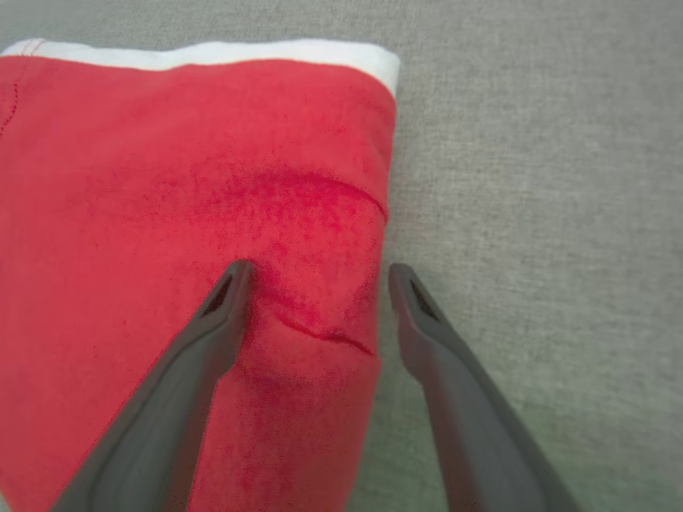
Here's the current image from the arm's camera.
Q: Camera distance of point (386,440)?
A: 112mm
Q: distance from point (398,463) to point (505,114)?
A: 125mm
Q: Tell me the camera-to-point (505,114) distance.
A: 130mm
